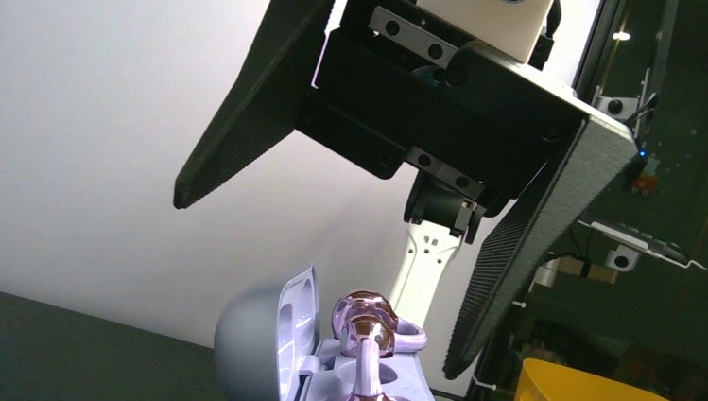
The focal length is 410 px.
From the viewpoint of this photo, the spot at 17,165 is 68.1 cm away.
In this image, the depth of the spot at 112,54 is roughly 66.5 cm.
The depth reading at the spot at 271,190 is 69.2 cm.
